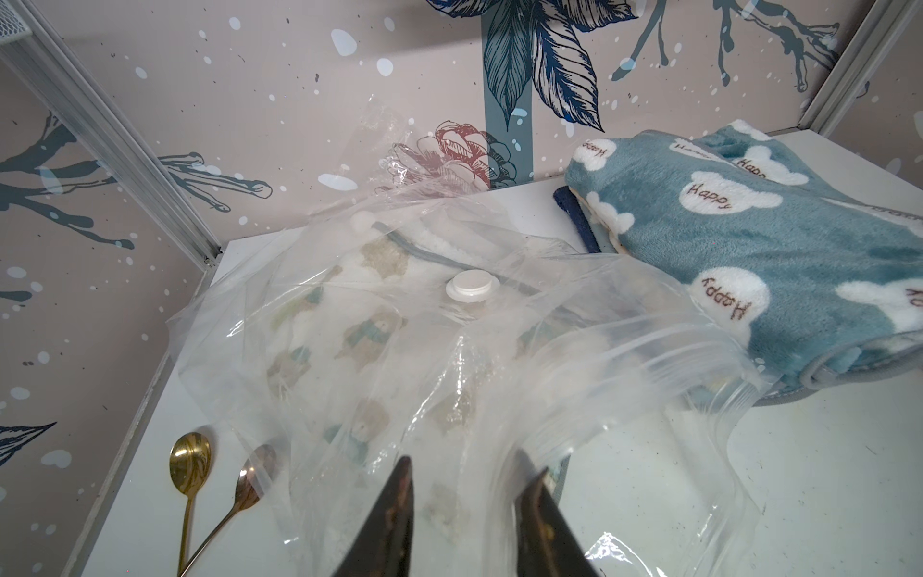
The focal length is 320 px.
**Question:** Do we move right or left to line up with the round white valve cap located at (472, 285)?
**Answer:** right

**Question:** By how much should the gripper move forward to bring its tips level with the round white valve cap located at (472, 285)?
**Answer:** approximately 11.5 in

